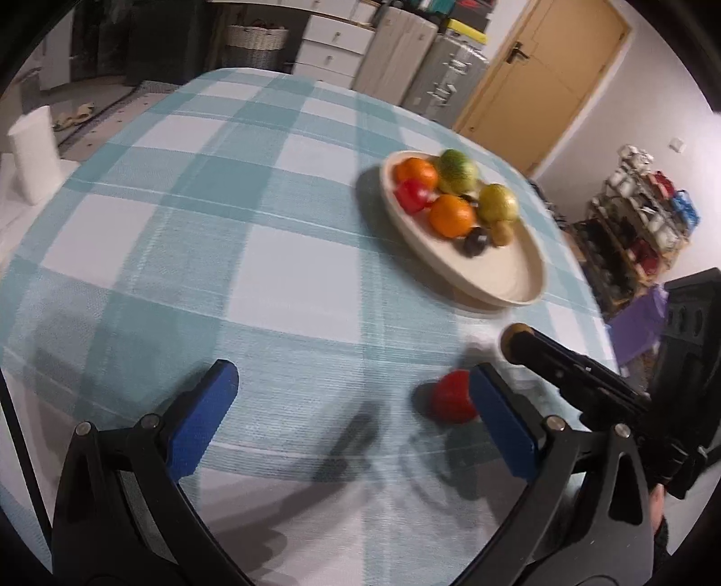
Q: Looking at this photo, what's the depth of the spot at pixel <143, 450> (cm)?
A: Somewhere near 4.9cm.
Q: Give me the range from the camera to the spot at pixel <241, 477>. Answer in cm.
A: The camera is 10.6cm from the spot at pixel <241, 477>.
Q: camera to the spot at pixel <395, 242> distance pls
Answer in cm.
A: 24.3cm from the camera.
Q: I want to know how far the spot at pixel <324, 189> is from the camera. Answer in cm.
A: I'd say 25.1cm.
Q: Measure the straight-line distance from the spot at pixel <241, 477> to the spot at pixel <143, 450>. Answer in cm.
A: About 7.6cm.
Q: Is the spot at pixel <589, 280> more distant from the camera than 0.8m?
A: yes
